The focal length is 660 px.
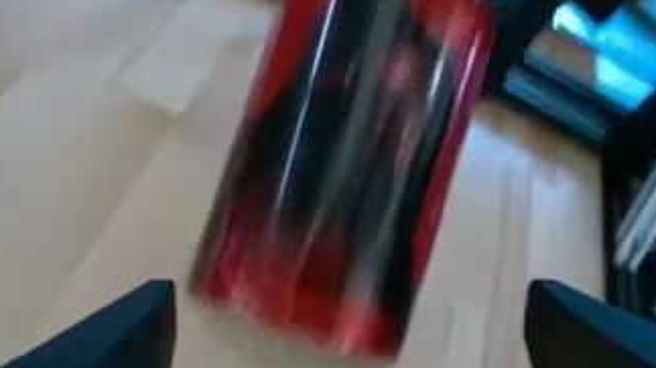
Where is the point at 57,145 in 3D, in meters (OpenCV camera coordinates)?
(-0.155, -0.022, 0.367)

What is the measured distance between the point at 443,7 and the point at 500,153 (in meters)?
0.377

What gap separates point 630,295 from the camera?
0.499 meters

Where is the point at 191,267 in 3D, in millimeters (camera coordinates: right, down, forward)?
(-76, 46, 360)

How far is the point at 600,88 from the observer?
0.625 metres

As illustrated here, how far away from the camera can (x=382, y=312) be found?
0.547 feet

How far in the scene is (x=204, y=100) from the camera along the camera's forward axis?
435mm

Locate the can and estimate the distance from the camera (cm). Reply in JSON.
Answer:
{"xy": [340, 143], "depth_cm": 16.7}

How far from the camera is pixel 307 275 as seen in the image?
162mm

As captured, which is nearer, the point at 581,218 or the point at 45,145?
the point at 45,145

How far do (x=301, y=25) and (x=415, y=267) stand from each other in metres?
0.071

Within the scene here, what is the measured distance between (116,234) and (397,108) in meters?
0.230

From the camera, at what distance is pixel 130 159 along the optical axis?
383 mm

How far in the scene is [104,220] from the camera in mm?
354

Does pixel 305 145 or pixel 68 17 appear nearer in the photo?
pixel 305 145

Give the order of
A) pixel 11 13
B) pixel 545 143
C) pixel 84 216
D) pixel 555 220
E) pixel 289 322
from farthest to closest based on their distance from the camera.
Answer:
pixel 545 143, pixel 555 220, pixel 11 13, pixel 84 216, pixel 289 322

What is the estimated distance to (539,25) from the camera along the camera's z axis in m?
0.196

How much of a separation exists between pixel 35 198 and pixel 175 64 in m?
0.145
